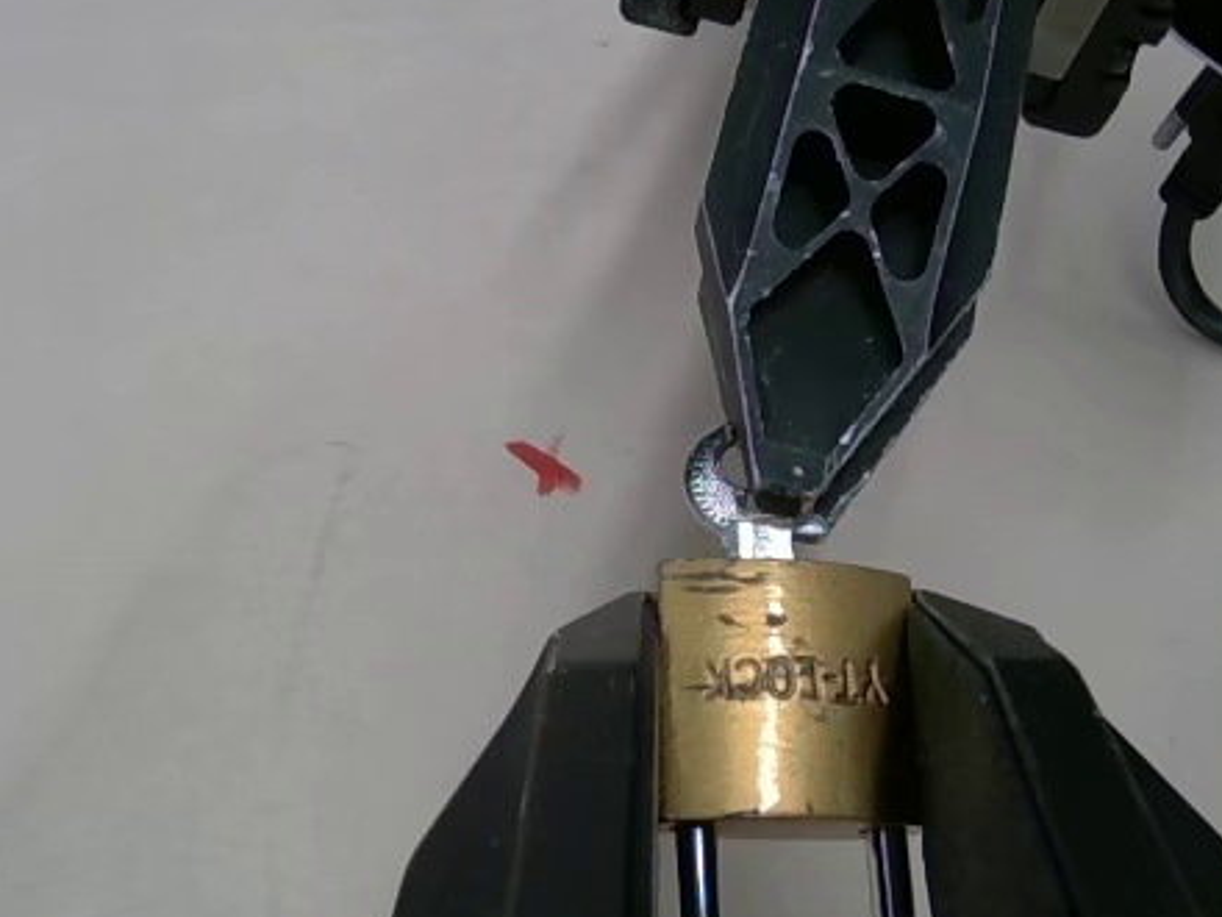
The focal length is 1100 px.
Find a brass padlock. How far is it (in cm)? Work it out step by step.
Pixel: (781, 654)
Edges: (786, 564), (790, 822)
Apparent size = sqrt((790 - 786)^2 + (822 - 564)^2) = 258 px
Real size ≈ 2.1 cm
Distance = focal length * real size / apparent size = 1100 * 2.1 / 258 = 9.0 cm
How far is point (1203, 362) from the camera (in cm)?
19.8
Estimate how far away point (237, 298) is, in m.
0.212
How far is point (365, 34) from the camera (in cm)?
24.9
